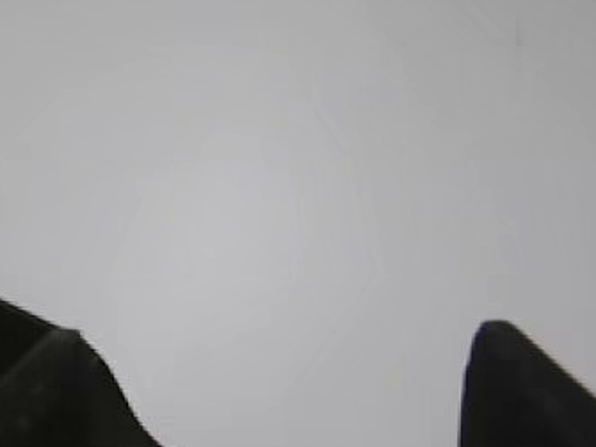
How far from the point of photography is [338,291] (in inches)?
13.85

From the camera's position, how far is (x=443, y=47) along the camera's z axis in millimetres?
400

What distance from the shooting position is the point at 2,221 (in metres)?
0.365

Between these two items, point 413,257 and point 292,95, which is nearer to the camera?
point 413,257

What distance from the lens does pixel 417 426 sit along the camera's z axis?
33.1cm

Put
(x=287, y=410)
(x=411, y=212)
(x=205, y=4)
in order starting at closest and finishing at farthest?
(x=287, y=410)
(x=411, y=212)
(x=205, y=4)

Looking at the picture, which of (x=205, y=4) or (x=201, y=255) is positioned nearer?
(x=201, y=255)

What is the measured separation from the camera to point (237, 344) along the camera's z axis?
343 millimetres

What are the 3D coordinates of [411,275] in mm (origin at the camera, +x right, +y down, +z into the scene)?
(46, 21, 355)

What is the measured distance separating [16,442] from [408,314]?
10.60 inches

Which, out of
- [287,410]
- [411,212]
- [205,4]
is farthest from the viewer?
[205,4]

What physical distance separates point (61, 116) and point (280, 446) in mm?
173

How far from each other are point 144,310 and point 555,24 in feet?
0.747

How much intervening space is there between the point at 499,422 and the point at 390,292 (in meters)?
0.248

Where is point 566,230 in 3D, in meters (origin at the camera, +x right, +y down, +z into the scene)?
(0.111, 0.003, 0.362)

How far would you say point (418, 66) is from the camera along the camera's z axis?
1.297ft

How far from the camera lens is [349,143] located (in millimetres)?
379

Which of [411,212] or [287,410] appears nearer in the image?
[287,410]

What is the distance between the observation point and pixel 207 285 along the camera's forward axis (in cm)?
35.3

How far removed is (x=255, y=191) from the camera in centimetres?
37.0

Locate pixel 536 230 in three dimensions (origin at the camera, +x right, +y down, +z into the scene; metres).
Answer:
(0.099, 0.003, 0.362)

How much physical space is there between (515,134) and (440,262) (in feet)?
0.230
